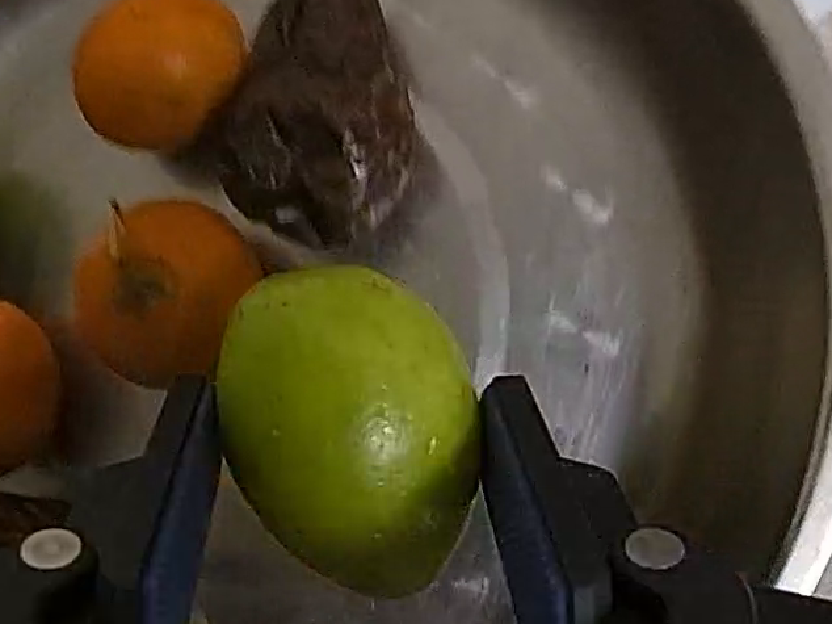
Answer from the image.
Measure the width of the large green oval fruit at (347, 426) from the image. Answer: Approximately 3.7 cm
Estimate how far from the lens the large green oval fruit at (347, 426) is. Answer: Approximately 10.1 cm
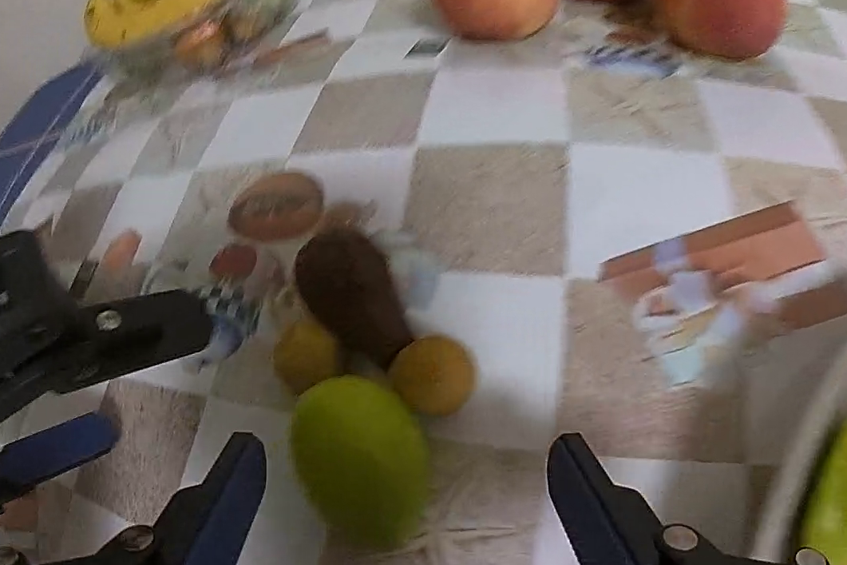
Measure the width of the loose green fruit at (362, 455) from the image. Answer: Approximately 3.6 cm
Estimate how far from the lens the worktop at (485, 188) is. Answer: Approximately 19.0 cm
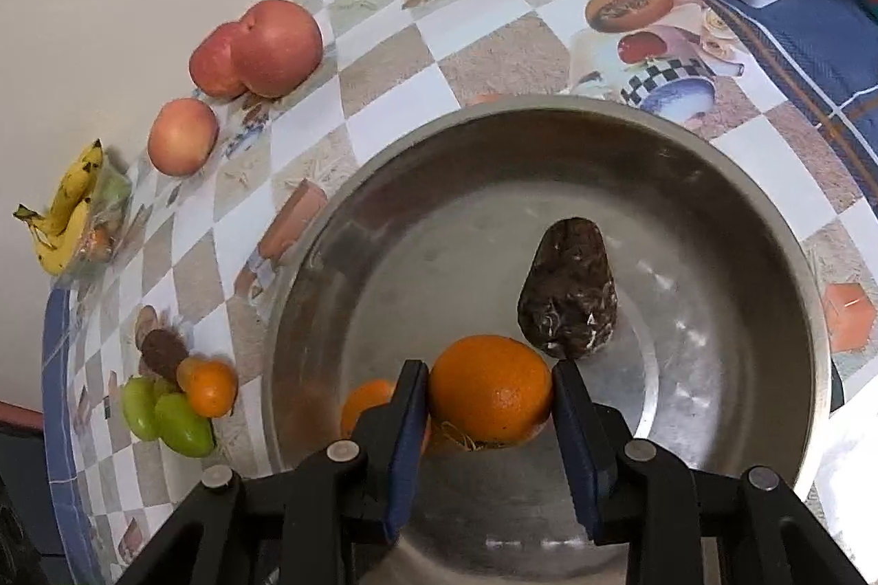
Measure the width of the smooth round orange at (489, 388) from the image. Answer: Approximately 3.3 cm
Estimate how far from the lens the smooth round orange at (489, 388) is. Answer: Approximately 10.4 cm
